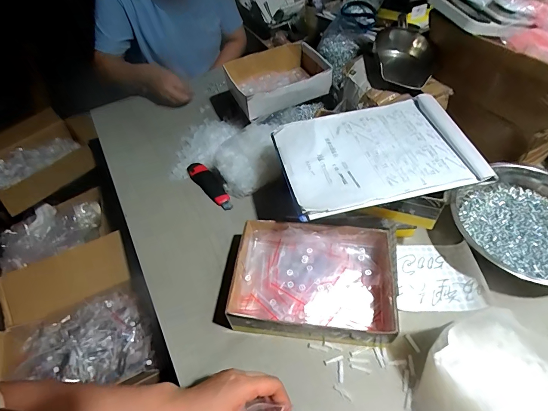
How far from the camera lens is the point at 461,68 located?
2.189 ft

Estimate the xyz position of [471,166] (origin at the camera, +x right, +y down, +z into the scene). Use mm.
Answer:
(307, -61, 509)

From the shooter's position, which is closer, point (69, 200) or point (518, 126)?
point (518, 126)

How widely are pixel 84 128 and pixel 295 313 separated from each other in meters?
1.031

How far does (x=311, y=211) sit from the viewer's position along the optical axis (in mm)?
475

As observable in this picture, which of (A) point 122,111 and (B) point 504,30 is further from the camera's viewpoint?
(A) point 122,111

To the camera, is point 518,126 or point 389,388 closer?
point 389,388

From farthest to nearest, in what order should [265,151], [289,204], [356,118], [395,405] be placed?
[289,204]
[265,151]
[356,118]
[395,405]

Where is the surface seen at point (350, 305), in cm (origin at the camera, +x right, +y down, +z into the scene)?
(12.1, 15.8, 51.7)

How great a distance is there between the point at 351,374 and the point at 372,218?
0.253 m

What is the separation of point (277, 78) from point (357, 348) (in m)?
0.669

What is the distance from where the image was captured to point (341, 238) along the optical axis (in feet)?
1.907

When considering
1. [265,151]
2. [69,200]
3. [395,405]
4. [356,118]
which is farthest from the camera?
[69,200]

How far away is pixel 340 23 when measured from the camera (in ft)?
2.880

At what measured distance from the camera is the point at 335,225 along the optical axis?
0.578 metres

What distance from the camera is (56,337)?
74.7cm

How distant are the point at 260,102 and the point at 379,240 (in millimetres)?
400

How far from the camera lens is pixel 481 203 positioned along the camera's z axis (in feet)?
2.071

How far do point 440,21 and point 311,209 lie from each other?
0.529 meters

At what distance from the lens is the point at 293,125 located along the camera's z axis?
60.2 centimetres

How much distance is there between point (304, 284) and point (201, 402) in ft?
0.755

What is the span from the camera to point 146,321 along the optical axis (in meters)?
0.764

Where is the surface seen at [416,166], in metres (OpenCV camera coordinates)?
(0.225, -0.062, 0.518)
